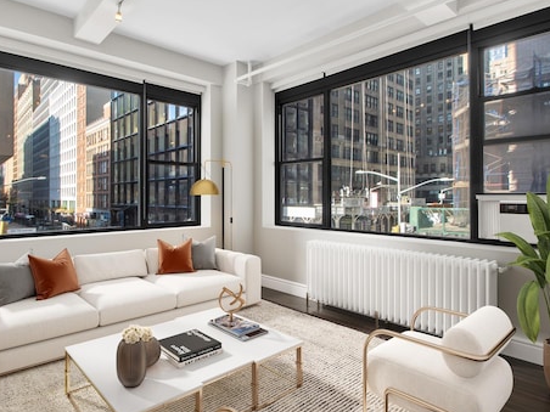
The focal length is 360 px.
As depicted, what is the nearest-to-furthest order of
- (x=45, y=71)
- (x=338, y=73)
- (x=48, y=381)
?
(x=48, y=381), (x=45, y=71), (x=338, y=73)

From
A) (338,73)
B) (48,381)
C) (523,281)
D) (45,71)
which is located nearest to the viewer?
(48,381)

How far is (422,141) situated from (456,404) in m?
2.75

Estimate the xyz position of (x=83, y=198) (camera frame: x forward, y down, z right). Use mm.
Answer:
(4287, -91, -2381)

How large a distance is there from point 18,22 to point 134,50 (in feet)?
4.05

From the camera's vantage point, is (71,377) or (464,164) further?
(464,164)

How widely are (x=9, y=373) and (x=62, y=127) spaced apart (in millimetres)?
2748

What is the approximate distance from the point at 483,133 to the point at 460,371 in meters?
2.43

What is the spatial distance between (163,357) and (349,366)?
1.47 meters

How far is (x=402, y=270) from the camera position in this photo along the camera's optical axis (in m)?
3.68

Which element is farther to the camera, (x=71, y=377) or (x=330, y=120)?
(x=330, y=120)

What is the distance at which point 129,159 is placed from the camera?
468 cm

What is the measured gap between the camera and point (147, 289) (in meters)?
3.44

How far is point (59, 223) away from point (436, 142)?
429 centimetres

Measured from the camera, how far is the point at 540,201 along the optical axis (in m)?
2.68

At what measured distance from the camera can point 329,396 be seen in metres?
2.48

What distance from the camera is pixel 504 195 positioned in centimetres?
338

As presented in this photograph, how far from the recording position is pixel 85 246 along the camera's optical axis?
4.01 m

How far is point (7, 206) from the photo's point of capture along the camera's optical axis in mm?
3659

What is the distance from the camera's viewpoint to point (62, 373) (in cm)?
262

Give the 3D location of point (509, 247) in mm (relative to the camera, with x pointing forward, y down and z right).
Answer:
(3310, 349, 1983)

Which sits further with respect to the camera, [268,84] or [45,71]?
[268,84]

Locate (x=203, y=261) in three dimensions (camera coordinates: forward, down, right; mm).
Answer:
(4303, 669, -866)
